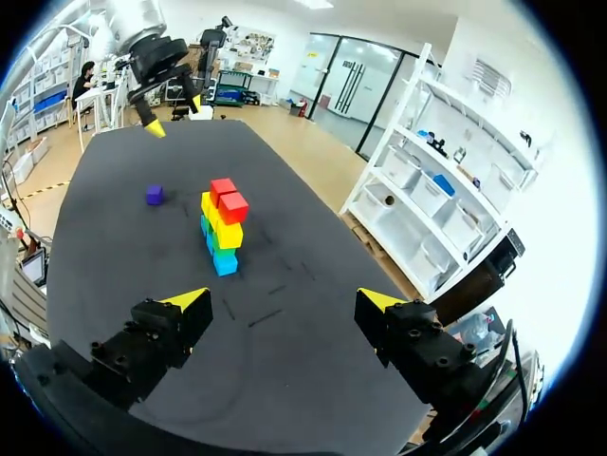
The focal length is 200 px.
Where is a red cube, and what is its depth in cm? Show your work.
Pixel: (232, 204)
Edges: (230, 193), (236, 223)
Span in pixels = √((236 - 230)² + (223 - 193)²) = 31 px
Physical span ≈ 4.1 cm
Depth = focal length × physical span / span in pixels = 200 × 4.1 / 31 = 26.5 cm
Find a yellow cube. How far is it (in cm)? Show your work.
Pixel: (229, 233)
Edges: (216, 232), (242, 239)
Span in pixels = √((242 - 216)² + (239 - 232)²) = 27 px
Physical span ≈ 3.7 cm
Depth = focal length × physical span / span in pixels = 200 × 3.7 / 27 = 27.4 cm
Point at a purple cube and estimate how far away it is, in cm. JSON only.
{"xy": [155, 190], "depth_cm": 33.5}
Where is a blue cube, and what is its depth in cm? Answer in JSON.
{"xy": [226, 265], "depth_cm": 29.0}
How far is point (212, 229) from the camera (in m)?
0.31
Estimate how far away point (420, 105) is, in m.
1.28
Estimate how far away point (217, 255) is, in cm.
28.7
